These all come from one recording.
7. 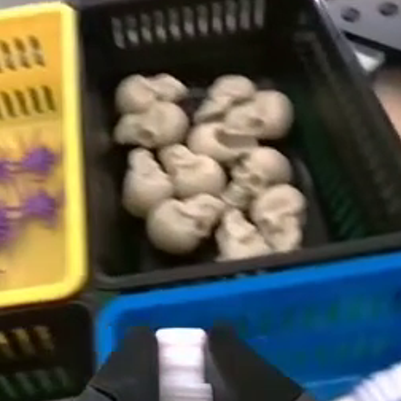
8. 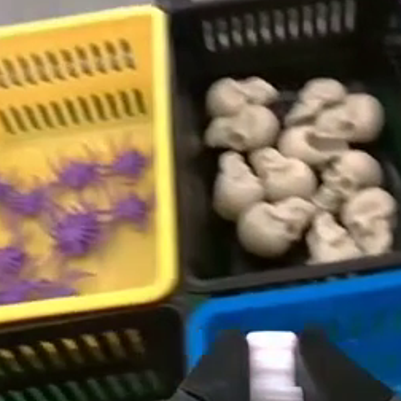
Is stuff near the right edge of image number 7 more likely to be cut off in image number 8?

yes

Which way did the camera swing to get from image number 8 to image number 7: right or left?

right

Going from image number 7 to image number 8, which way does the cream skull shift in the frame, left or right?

right

